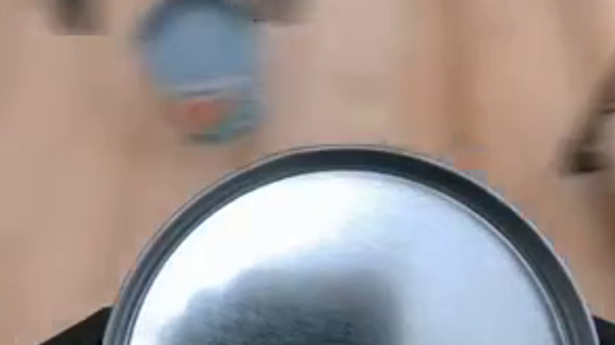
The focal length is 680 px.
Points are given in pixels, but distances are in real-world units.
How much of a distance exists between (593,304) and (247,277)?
0.296 m

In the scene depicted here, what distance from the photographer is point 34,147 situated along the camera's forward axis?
15.15 inches

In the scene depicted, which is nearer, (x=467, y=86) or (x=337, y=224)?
(x=337, y=224)

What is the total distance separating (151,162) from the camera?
0.381 m

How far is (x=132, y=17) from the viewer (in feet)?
1.414

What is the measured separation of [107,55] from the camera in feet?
1.369

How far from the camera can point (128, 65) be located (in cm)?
41.3

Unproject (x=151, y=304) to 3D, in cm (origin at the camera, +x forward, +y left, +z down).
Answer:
(9.1, 2.1, 1.8)

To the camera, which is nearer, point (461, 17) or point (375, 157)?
point (375, 157)

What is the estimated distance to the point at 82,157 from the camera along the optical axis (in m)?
0.382

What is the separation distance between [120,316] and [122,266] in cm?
27.1

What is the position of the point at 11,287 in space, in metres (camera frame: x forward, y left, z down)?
(0.344, 0.154, 0.060)

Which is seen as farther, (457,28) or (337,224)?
(457,28)

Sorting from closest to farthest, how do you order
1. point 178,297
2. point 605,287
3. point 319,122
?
point 178,297, point 605,287, point 319,122

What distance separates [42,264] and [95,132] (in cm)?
8.3

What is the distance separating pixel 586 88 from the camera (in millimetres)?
406

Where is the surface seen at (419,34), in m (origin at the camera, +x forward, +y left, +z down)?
(0.425, -0.068, -0.084)

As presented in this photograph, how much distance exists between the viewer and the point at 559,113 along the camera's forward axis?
1.302ft

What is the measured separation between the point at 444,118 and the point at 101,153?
0.646ft

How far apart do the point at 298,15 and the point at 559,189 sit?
0.188 m

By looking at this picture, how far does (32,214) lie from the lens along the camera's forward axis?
36.5cm

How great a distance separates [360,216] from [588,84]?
0.352m

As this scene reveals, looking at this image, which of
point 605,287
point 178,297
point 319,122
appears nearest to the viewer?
point 178,297
